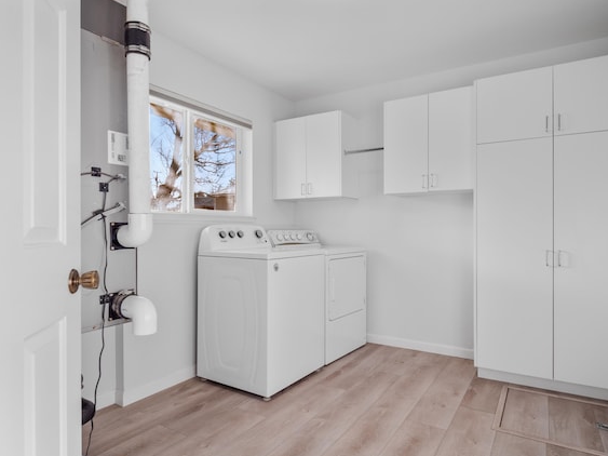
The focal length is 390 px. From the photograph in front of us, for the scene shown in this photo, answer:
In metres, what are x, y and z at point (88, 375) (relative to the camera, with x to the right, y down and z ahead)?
(-1.19, 0.81, 2.19)

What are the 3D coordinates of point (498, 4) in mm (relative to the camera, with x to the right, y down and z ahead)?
(1141, -1306, 2304)

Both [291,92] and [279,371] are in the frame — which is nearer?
[279,371]

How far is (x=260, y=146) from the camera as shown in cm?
363

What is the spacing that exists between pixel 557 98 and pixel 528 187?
580mm

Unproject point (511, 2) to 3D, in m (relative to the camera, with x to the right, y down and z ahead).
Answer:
(1.20, -1.30, 2.28)

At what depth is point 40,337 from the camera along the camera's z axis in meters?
0.81

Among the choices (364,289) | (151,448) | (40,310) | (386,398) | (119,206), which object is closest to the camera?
(40,310)

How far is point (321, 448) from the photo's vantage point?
75.0 inches

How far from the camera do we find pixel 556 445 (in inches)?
74.1

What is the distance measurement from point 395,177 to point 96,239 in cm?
236

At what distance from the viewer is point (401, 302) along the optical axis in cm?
352

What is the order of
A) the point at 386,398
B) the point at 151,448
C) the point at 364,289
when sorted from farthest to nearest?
the point at 364,289 > the point at 386,398 > the point at 151,448

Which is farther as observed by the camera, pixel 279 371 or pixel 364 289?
pixel 364 289

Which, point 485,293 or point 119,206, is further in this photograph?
point 485,293

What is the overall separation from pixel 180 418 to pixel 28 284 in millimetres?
1803

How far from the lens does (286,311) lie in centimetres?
262

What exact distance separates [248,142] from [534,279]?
2.49m

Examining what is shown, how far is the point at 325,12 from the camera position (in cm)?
242

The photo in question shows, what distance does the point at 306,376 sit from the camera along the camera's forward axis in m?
2.84

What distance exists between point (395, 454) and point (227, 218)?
208 cm

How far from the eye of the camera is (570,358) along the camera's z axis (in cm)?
243

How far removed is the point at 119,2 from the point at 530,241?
8.58ft
